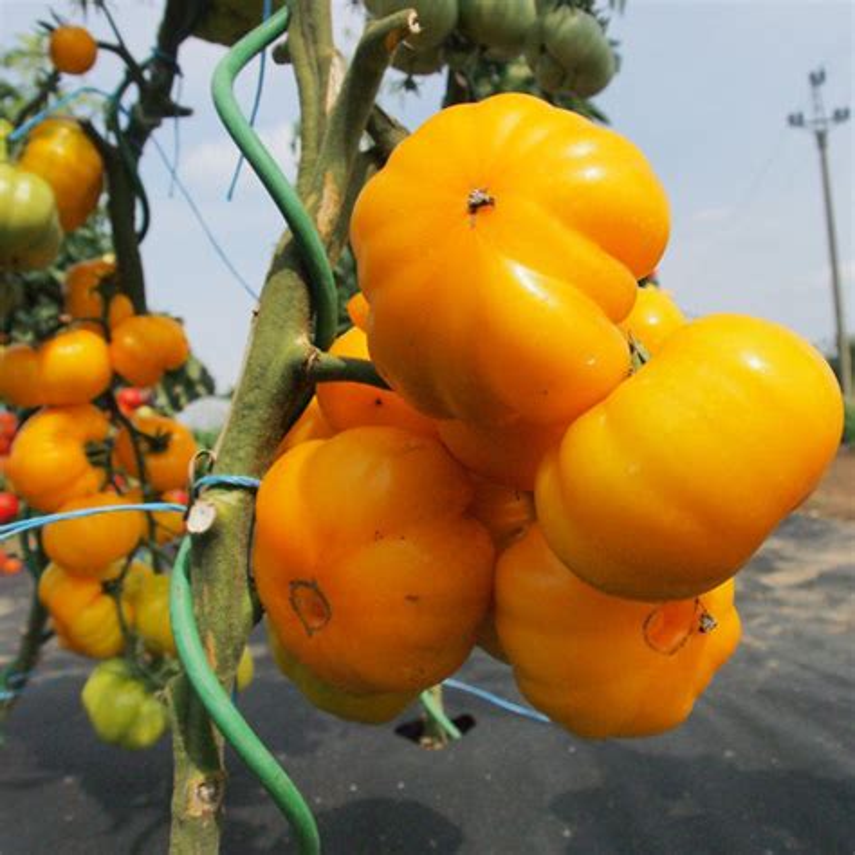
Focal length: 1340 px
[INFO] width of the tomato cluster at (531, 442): 17.7 cm.
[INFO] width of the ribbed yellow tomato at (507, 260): 9.7 cm.
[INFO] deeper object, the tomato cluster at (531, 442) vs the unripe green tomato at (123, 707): The unripe green tomato.
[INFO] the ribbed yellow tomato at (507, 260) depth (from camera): 39.4 cm.
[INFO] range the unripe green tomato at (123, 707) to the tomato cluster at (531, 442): 51.0 cm.
